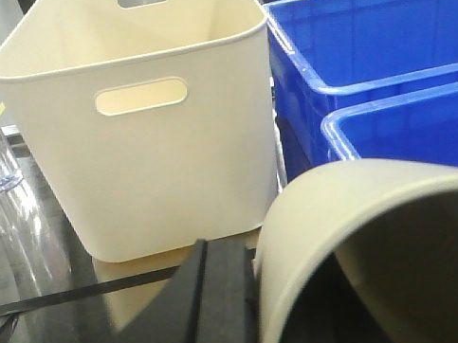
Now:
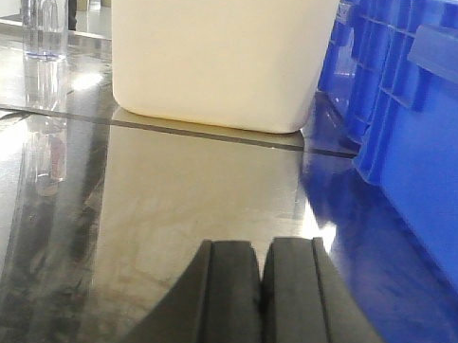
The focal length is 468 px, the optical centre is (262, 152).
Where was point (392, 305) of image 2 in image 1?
out of view
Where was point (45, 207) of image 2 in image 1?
out of view
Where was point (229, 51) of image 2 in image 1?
[181, 191]
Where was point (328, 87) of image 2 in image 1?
[286, 117]
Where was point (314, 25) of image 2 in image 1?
[254, 142]
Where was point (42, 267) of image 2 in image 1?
out of view
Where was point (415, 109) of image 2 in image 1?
hidden
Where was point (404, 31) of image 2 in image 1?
hidden
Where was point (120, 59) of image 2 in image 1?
[79, 230]
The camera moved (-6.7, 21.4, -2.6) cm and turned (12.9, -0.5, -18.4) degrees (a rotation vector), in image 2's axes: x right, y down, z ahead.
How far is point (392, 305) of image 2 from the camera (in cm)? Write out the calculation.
In image 1: out of view, so can't triangulate
Depth ≈ 26.8 cm
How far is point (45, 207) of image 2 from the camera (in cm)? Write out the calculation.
In image 1: out of view, so can't triangulate
Depth ≈ 30.6 cm
